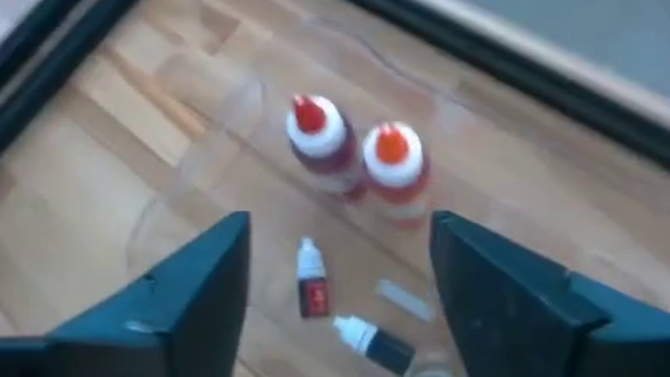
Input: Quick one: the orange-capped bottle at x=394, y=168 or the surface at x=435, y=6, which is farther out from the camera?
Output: The surface at x=435, y=6.
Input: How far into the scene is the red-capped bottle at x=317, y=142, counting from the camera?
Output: 24.2 centimeters.
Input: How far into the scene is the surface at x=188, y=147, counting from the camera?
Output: 36.6 centimeters.
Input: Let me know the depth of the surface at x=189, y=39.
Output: 39.5 centimeters.
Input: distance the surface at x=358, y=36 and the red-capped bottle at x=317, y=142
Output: 15.5 centimeters.
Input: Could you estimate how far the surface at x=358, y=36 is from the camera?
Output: 36.4 centimeters.
